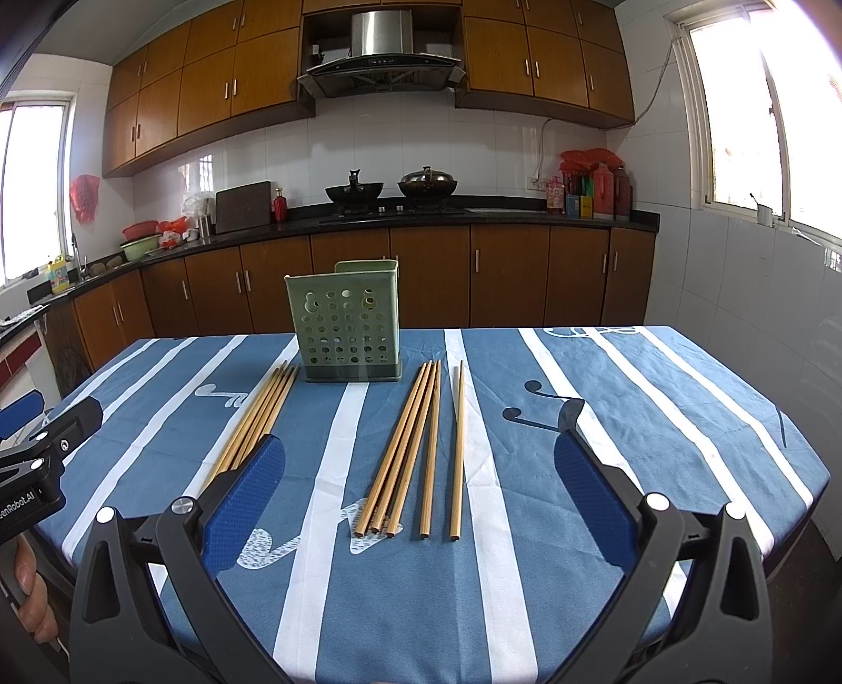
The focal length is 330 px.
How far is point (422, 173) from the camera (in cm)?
147.9
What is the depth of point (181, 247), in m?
1.459
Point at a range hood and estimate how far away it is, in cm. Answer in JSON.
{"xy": [384, 65], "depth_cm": 114.6}
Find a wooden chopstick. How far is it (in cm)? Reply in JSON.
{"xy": [437, 390], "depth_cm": 37.0}
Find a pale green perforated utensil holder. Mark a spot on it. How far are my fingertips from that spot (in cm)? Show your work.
Where the fingertips would meet: at (423, 431), depth ≈ 12.9 cm
Pale green perforated utensil holder: at (346, 310), depth ≈ 35.8 cm
Forward = object depth − fingertip depth = 35.8 − 12.9 = 22.9 cm
Right of the fingertips ≈ -8.4 cm
Down from the fingertips ≈ -7.2 cm
Straight-line distance = √(forward² + right² + down²) = √(22.9² + (-8.4)² + (-7.2)²) = 25.4 cm
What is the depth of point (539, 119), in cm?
163.9
